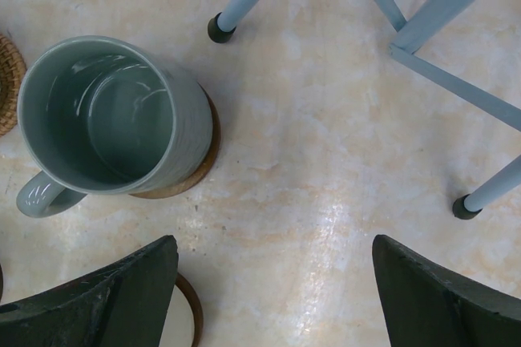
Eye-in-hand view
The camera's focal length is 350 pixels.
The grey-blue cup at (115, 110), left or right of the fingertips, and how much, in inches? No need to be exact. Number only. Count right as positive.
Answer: -5
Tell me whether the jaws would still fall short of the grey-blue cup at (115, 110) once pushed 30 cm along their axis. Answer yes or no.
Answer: no
